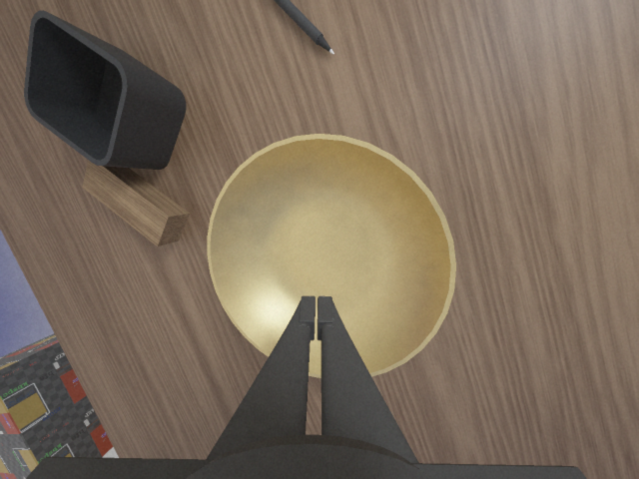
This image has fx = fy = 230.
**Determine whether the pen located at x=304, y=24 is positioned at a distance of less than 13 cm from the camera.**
no

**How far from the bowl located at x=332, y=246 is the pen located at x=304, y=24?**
17.0 cm

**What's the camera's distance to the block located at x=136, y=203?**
23.1 cm

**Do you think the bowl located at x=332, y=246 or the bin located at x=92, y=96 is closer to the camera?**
the bowl

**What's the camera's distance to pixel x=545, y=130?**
15.4 cm

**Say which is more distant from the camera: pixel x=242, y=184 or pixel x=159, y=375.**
pixel x=159, y=375

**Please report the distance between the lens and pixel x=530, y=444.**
20.1 cm

